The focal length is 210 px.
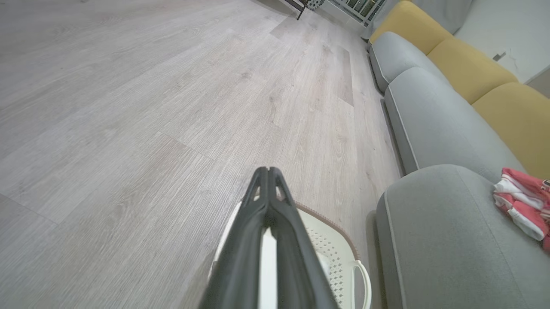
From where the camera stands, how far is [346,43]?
8.239ft

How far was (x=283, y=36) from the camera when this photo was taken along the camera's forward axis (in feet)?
5.321

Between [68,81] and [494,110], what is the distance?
232.2 centimetres

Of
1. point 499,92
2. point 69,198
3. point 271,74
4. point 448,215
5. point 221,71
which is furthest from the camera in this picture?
point 499,92

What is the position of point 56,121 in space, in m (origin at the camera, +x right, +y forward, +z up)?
(-0.539, 0.498, 0.064)

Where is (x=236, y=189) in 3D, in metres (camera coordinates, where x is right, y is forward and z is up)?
(-0.104, 0.608, -0.124)

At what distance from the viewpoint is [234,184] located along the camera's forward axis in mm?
615

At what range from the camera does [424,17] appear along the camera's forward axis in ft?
7.670

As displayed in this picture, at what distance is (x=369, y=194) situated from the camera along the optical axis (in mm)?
881

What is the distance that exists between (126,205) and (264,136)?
1.576 ft

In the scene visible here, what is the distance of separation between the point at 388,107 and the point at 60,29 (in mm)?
1817

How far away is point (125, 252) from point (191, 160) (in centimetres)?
26.9

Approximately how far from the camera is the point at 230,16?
1387 millimetres

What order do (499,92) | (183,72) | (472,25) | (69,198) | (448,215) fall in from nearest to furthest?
(69,198)
(448,215)
(183,72)
(499,92)
(472,25)

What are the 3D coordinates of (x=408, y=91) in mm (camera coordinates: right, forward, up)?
(927, 1410, 385)

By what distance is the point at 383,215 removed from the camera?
0.686 metres

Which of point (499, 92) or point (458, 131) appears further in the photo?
point (499, 92)

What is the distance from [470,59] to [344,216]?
7.158ft

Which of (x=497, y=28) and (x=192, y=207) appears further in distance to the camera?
(x=497, y=28)

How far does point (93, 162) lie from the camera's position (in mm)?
483

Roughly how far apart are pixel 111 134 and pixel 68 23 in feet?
1.815

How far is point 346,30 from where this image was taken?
3045mm

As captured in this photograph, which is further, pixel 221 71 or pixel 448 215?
pixel 221 71
